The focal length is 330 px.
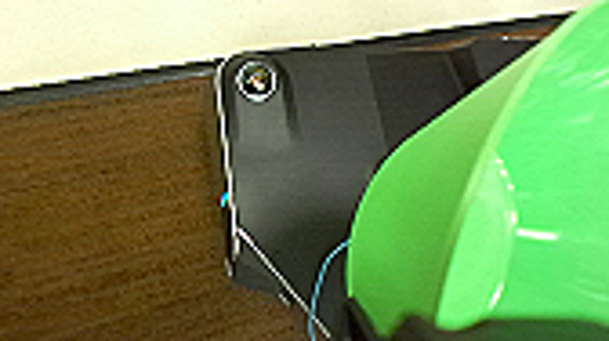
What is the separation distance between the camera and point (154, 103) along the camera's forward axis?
707 millimetres

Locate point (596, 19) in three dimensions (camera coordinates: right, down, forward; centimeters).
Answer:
(10.3, -5.3, 11.6)

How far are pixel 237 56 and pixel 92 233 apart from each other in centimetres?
47.4

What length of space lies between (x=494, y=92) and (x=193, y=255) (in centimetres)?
67.0

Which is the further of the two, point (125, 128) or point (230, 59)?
point (125, 128)

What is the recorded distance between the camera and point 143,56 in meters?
0.728

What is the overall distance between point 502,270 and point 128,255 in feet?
2.209

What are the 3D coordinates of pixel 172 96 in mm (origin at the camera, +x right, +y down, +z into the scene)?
(-288, -163, 718)

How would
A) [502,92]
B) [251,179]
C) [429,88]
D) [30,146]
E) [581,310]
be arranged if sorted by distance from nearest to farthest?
[502,92] < [581,310] < [251,179] < [429,88] < [30,146]

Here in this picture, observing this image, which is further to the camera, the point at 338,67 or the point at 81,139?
the point at 81,139

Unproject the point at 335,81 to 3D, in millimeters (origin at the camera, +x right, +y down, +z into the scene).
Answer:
(46, -132, 488)

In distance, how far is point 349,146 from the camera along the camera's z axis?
466 mm

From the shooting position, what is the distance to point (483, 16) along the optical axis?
0.926m

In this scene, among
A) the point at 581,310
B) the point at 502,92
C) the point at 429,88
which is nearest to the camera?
the point at 502,92

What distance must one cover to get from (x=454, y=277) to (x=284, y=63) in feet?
1.269

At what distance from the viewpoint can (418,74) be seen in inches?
22.15

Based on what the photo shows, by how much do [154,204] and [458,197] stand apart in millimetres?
687

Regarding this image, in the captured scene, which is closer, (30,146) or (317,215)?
(317,215)

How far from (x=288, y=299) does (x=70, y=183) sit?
537 millimetres

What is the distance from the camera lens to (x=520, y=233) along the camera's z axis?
183 mm

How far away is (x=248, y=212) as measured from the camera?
41.7 cm

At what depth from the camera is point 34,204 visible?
0.644 metres

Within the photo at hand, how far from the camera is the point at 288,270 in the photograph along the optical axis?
0.403 metres
